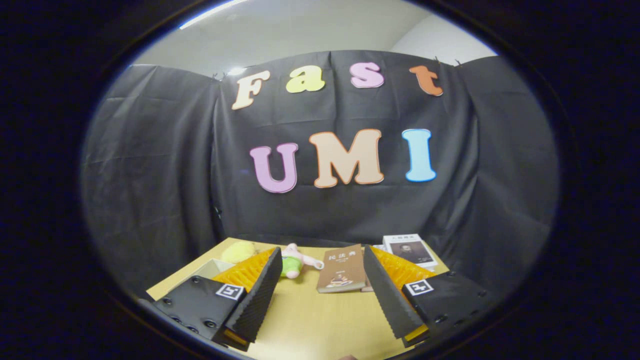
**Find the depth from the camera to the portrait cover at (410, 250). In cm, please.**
51.4 cm

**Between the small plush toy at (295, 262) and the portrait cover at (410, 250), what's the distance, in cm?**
43.4 cm

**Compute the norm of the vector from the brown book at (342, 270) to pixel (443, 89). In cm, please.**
119.8 cm

